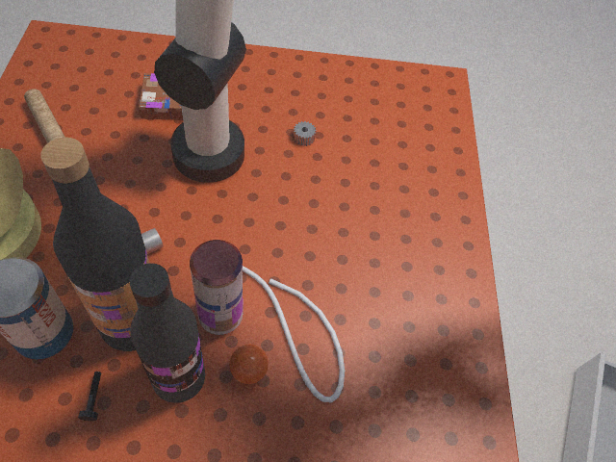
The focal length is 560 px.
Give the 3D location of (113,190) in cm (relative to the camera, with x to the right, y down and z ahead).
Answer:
(-26.5, -5.6, 75.3)

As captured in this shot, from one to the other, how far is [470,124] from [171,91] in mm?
474

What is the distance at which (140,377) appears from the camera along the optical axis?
619mm

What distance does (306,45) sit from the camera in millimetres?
2015

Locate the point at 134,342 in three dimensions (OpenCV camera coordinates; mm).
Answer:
(-155, 99, 495)

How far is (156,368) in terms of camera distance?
51.5cm

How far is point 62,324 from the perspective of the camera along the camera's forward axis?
0.600m

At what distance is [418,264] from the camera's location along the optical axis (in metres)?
0.735

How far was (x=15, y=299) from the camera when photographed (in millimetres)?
526

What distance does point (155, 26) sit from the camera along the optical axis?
6.553ft

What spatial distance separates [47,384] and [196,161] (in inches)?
12.94

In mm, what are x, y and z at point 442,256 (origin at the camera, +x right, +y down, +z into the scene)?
(177, 34, 745)

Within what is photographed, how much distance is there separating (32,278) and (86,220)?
0.138 metres

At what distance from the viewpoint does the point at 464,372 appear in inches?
26.01

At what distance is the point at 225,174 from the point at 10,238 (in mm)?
280

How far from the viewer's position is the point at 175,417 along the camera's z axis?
60.0 cm
